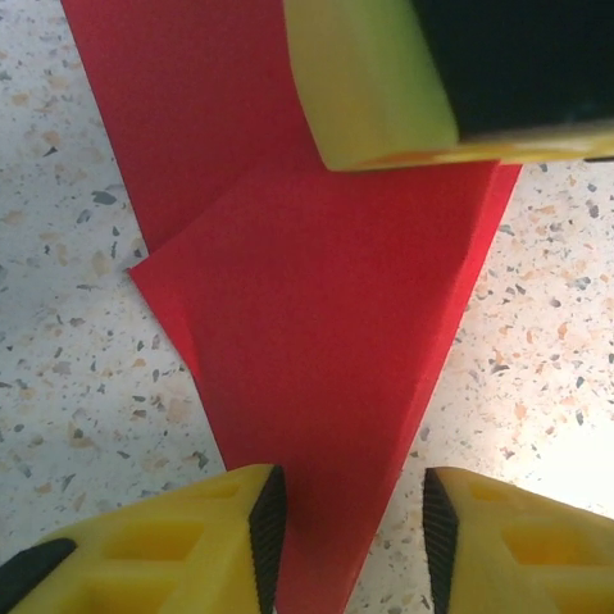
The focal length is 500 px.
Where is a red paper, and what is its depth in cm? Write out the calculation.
Location: (305, 287)
Edges: (159, 318), (494, 232)
Span in the image = sqrt((494 - 159)^2 + (318 - 232)^2) = 346 px
Actual span: about 7.9 cm
Distance from the camera = focal length * actual span / span in the image = 500 * 7.9 / 346 = 11.4 cm
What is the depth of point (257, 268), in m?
0.109
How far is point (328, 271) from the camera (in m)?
0.111
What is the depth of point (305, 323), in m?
0.109
